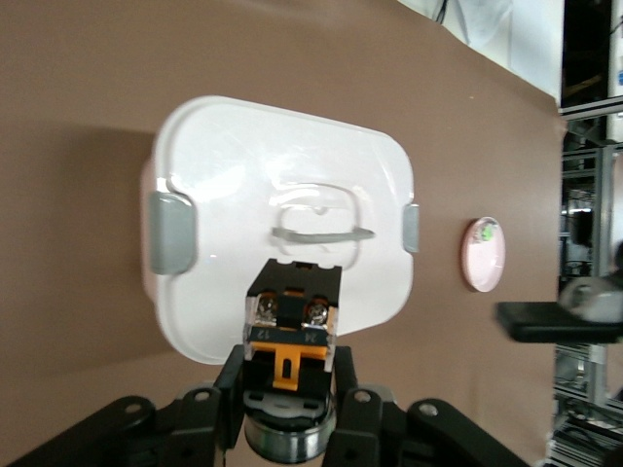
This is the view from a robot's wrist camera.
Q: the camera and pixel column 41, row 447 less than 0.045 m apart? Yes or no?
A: no
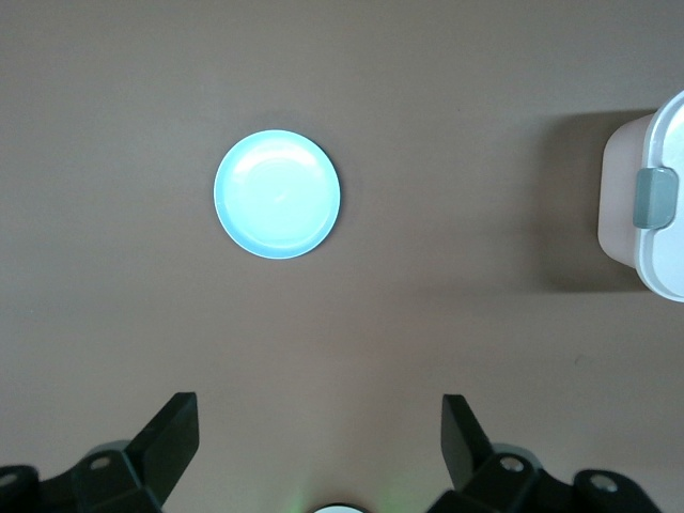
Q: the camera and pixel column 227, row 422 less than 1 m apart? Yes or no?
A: yes
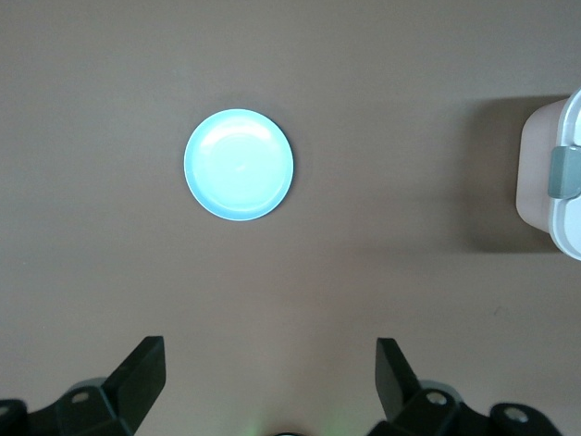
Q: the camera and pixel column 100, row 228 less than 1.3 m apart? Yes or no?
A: yes
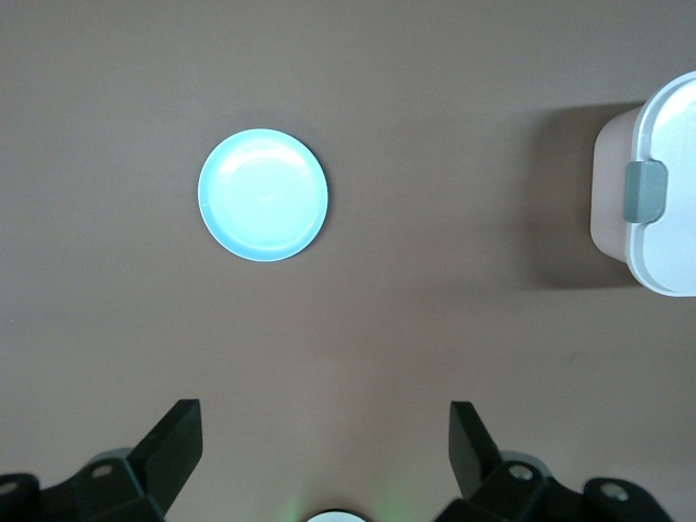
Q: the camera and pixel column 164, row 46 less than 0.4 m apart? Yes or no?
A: no
